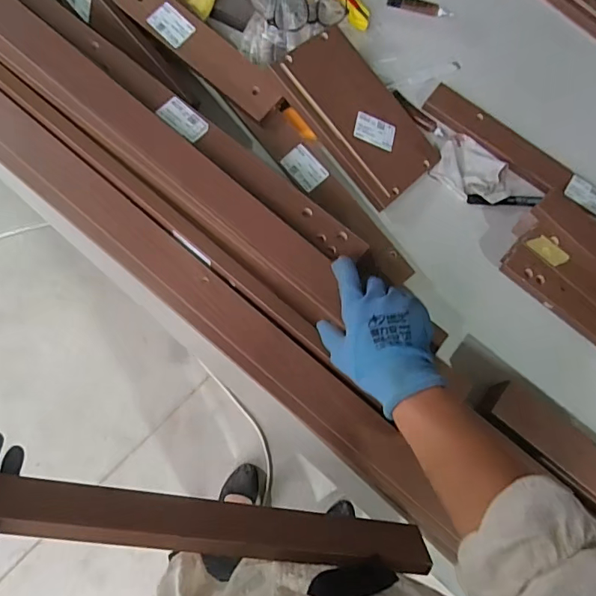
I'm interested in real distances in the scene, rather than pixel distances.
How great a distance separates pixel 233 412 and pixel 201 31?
3.243ft

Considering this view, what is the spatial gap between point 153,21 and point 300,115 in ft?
0.821

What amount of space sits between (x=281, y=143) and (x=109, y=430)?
3.361 feet

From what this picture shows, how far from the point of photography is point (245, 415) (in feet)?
4.305

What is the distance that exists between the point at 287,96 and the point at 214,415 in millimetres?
967

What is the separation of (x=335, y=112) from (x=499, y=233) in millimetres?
298

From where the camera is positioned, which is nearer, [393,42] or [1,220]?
[393,42]

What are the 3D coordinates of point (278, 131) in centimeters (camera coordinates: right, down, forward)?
(-2.7, -23.3, 65.0)

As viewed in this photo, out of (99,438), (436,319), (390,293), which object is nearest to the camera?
(390,293)

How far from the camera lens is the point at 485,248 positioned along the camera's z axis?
677 millimetres

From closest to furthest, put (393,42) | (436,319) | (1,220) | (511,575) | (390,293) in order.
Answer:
1. (511,575)
2. (390,293)
3. (436,319)
4. (393,42)
5. (1,220)

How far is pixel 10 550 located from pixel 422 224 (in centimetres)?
129.3

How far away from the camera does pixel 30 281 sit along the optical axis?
1.397 metres

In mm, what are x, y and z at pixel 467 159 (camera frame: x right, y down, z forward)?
(260, -212, 711)

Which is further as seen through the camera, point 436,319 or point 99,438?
point 99,438

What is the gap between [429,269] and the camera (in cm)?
67.7

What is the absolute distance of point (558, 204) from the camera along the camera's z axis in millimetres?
634

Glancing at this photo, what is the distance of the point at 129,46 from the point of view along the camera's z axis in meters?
0.663

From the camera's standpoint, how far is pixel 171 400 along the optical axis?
135.3 cm

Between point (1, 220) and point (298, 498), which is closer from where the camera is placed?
point (298, 498)

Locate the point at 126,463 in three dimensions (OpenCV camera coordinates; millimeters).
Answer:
(-483, 466, 1303)

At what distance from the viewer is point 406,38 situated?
30.11 inches

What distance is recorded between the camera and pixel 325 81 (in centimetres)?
65.7
